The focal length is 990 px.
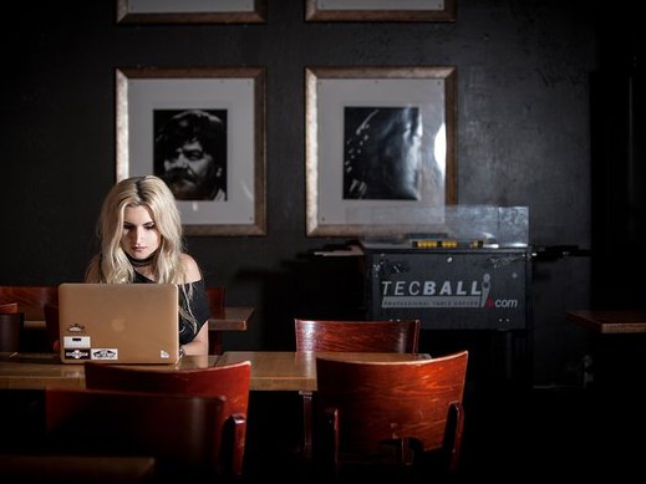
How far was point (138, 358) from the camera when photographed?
321cm

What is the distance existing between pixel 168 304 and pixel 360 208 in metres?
3.24

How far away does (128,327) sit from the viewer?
3.19 meters

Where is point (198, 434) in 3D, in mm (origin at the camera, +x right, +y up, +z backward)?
(-279, -433, -2221)

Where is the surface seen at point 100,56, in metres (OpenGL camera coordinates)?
(-1.42, 1.18, -6.30)

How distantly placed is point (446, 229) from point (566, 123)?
3.33 feet

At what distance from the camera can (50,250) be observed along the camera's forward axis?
6.36 meters

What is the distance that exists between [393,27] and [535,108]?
103cm

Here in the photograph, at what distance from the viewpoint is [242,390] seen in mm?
2816

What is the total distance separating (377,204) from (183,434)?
13.8 ft

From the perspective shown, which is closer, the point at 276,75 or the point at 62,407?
the point at 62,407

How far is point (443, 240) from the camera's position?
18.0 ft

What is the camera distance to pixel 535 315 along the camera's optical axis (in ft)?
20.8

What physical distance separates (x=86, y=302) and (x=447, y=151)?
3.59m

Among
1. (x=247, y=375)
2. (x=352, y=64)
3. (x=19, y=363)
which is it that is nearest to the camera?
(x=247, y=375)

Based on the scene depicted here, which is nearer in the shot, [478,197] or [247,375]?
[247,375]

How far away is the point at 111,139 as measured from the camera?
6307mm

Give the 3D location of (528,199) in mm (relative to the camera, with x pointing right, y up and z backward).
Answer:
(1305, 269, -6311)

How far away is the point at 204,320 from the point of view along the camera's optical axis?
13.3 feet

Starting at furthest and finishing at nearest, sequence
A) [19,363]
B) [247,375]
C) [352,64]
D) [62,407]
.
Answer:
[352,64]
[19,363]
[247,375]
[62,407]

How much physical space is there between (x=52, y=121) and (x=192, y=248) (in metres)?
1.20

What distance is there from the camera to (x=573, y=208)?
6314mm
